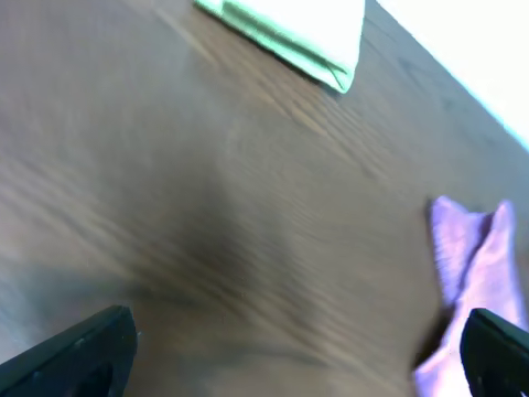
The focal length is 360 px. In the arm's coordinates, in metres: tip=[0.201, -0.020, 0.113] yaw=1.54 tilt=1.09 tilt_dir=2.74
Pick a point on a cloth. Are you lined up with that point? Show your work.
Cloth: at (479, 276)
Where the gripper would land if lowered straight down: (153, 361)
Offset right in the image ≈ 0.312 m
Offset up in the image ≈ 0.100 m
Image right, in the arm's axes = (cos(yaw), sin(yaw)) = (cos(1.54), sin(1.54)) = (0.031, 1.000)
Image up, in the arm's axes = (-sin(yaw), cos(yaw)) = (-1.000, 0.031)
Move = offset right * image right + offset up * image up = 0.312 * (0.031, 1.000) + 0.100 * (-1.000, 0.031) = (-0.090, 0.315) m
Target = tip + move = (0.201, -0.020) + (-0.090, 0.315) = (0.111, 0.295) m
Distance to move = sqrt((-0.090)^2 + 0.315^2) = 0.328 m
Lined up (within 0.02 m)? 0.328 >= 0.02, so no
